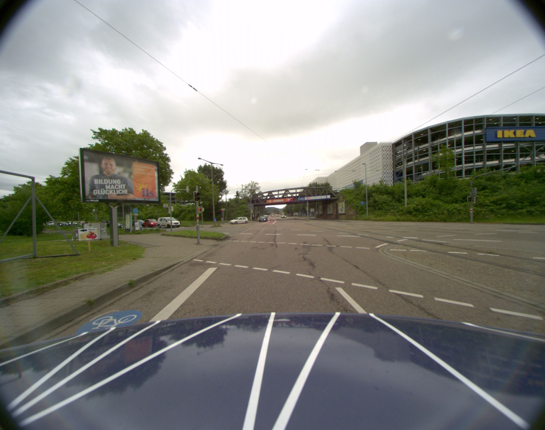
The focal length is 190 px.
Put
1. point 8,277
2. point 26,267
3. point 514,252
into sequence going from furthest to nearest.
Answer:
point 514,252 → point 26,267 → point 8,277

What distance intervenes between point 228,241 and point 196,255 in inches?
182

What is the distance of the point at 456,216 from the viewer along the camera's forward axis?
2521cm

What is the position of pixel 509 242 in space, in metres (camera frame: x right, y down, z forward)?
(11.35, 1.22, 9.21)

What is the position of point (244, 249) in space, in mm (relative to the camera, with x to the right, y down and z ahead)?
(-1546, 1667, 9993)

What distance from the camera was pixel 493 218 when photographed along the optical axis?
75.7 ft

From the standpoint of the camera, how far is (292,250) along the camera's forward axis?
8.80 m

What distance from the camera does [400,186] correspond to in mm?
34195

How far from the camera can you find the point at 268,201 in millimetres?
58313

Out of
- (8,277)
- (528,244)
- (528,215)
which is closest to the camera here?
(8,277)

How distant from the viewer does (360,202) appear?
38.8 m

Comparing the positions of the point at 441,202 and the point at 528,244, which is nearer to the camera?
the point at 528,244

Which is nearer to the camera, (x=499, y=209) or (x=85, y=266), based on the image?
(x=85, y=266)

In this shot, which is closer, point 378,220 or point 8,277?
point 8,277

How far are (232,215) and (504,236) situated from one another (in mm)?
51095

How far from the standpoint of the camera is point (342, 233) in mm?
15367

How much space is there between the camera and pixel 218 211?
193 feet

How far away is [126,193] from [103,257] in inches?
198

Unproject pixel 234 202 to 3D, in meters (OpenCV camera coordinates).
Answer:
(-12.42, -4.68, 60.67)

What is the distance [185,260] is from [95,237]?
4.60 m

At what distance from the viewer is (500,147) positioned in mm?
56523

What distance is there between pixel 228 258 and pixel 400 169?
86881 mm

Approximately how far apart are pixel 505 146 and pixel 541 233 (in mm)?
71741
